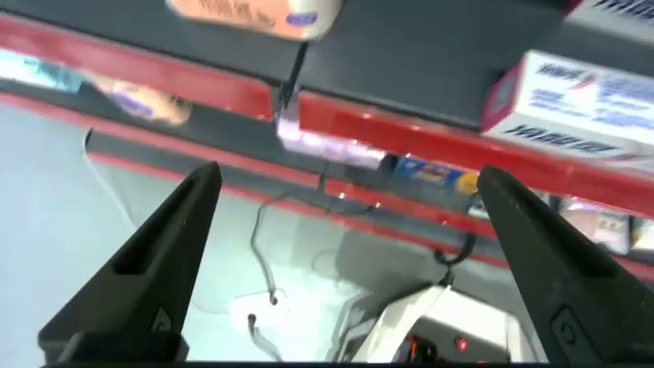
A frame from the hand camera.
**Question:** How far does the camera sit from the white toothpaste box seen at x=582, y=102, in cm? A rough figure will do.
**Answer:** I'd say 22cm.

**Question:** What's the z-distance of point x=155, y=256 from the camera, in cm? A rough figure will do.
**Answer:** Approximately 8cm.

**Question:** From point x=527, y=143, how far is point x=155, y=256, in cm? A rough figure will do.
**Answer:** 27cm or so.

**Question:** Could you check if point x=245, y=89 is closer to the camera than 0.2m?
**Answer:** no

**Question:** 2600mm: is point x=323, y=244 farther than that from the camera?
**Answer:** no

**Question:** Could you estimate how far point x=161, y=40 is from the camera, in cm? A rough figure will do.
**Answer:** I'd say 30cm.

